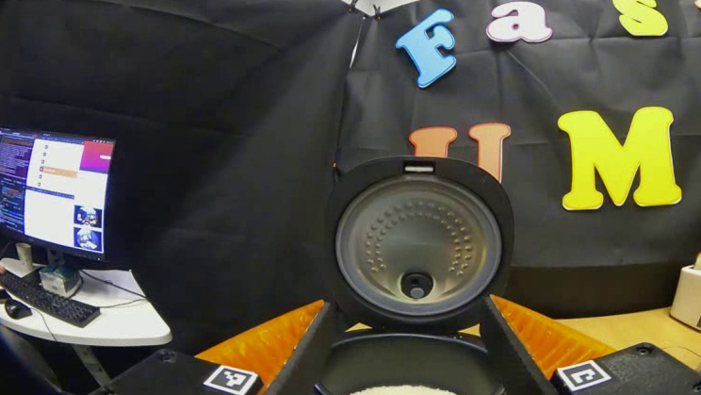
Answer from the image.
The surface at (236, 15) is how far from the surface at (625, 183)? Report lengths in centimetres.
125.0cm
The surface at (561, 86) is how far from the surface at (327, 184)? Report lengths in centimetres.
84.1cm
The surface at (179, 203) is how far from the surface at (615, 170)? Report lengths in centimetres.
115.8cm
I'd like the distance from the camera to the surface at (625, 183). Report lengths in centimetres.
48.9cm
